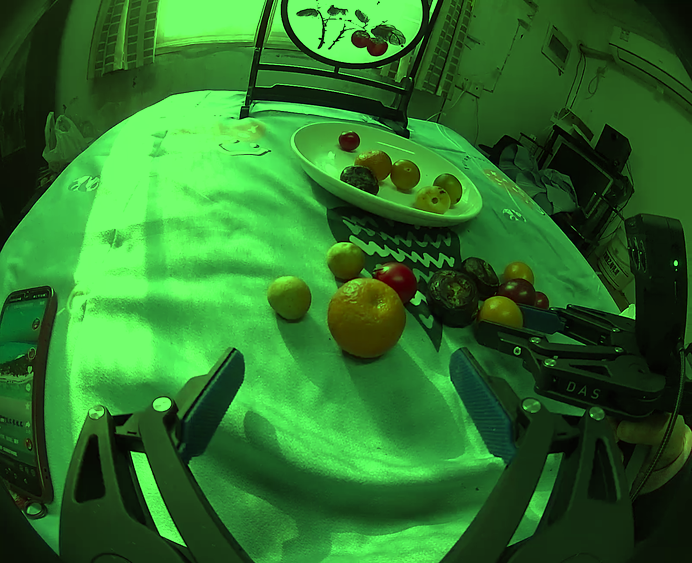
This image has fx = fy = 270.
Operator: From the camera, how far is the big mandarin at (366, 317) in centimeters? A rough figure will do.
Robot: 14 centimetres.
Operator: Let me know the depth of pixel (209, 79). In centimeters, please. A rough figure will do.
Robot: 79 centimetres.
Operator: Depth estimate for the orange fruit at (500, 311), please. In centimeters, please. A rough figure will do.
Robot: 17 centimetres.
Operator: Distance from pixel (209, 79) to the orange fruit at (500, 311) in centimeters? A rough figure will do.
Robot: 126 centimetres.
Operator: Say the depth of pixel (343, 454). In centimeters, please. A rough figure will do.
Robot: 11 centimetres.
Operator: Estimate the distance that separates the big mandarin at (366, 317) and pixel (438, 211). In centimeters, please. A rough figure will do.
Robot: 18 centimetres.
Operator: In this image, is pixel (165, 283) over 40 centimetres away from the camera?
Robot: No.
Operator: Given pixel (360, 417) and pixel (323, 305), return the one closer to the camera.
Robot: Pixel (360, 417).
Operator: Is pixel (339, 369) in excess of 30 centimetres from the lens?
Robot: No.
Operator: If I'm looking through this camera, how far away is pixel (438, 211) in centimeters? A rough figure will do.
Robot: 27 centimetres.
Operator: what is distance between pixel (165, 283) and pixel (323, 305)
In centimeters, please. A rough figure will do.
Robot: 11 centimetres.
